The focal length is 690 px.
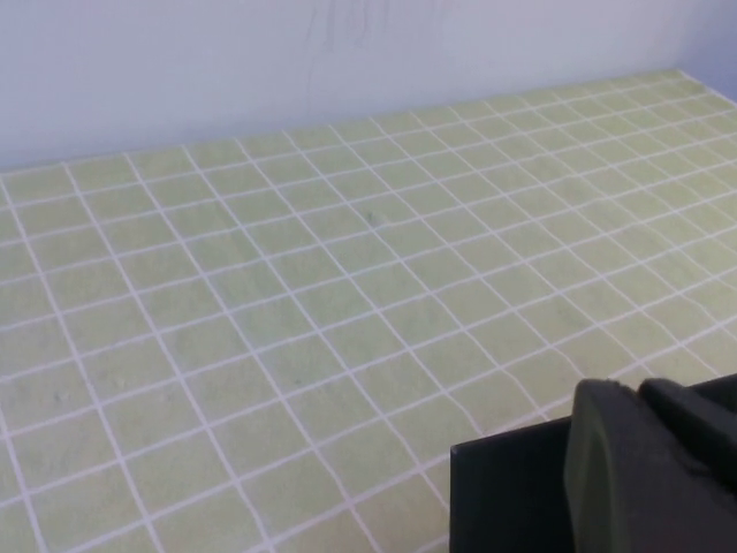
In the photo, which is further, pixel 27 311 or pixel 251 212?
pixel 251 212

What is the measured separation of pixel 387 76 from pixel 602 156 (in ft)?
0.81

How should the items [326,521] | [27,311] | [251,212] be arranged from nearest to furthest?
1. [326,521]
2. [27,311]
3. [251,212]

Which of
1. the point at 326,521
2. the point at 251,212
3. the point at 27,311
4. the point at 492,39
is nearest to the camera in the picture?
the point at 326,521

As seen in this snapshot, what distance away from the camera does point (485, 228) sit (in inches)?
24.46

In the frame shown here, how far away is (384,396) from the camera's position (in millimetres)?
460

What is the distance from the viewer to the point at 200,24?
1.867 feet

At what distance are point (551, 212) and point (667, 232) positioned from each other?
10.8cm

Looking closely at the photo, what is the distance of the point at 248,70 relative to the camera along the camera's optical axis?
61.9cm

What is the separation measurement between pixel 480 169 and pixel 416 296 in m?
0.21

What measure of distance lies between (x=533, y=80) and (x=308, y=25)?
1.083 ft

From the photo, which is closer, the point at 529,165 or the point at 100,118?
the point at 100,118

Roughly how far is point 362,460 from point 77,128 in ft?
1.20

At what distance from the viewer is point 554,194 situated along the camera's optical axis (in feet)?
2.23

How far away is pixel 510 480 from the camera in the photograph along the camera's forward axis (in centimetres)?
31.7

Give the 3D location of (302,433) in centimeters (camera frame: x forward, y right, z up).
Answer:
(43.0, -3.8, -9.2)

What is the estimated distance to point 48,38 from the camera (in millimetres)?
519

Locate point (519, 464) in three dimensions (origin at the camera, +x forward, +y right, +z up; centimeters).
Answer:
(31.7, 7.1, -8.1)

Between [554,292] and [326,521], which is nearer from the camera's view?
[326,521]

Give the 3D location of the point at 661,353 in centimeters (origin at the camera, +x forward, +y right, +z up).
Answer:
(52.3, 22.2, -5.0)

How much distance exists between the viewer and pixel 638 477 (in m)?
0.07

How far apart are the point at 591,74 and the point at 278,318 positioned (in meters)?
0.59

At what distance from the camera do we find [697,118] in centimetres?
84.5
